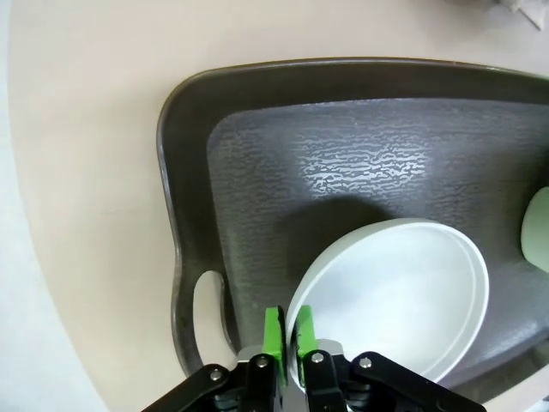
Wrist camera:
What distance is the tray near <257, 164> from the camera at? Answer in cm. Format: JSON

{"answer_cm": 16.9}

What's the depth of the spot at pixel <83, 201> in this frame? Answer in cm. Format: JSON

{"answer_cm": 16.1}

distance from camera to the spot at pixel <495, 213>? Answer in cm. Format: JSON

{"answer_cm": 20.2}

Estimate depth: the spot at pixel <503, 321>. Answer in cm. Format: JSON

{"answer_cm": 23.5}

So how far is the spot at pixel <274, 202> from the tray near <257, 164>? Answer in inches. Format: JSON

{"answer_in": 0.9}

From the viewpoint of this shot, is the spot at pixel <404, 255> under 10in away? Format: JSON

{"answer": true}

